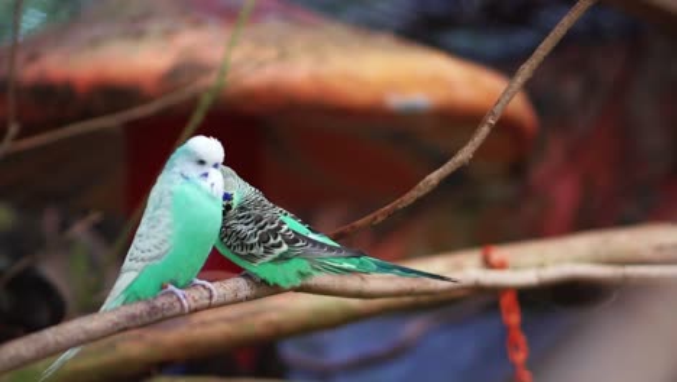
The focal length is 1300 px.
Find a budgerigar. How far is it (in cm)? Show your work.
Location: (285, 242)
Edges: (224, 219), (453, 279)
Size in pixels = sqrt((453 - 224)^2 + (279 - 219)^2) = 237 px
True size ≈ 12.2 cm
Depth = focal length * true size / size in pixels = 1300 * 12.2 / 237 = 66.9 cm
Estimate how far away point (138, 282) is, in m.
0.640
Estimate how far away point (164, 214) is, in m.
0.636
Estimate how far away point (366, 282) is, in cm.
73.7
